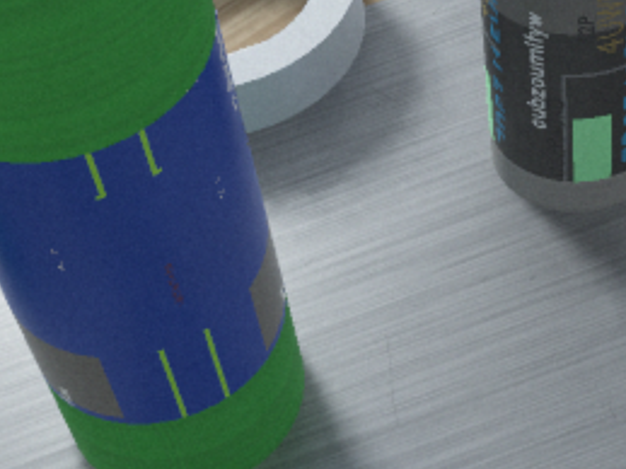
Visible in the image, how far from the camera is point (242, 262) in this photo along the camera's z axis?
41.5cm

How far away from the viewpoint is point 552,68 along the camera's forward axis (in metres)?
0.47

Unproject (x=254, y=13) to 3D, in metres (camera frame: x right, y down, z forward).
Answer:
(-0.022, -0.083, 0.600)

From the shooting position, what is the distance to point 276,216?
0.53 meters

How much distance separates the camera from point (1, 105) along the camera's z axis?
13.45 inches

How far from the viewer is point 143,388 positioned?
42.6 cm

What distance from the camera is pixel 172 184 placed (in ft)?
1.23

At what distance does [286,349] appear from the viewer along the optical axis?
0.46 m

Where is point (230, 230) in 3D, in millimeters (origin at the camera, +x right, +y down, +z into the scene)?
(-21, -1, 404)

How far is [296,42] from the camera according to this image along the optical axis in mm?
552

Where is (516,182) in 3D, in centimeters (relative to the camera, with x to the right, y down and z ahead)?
(6.7, -1.7, 52.2)

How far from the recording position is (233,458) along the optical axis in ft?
1.52
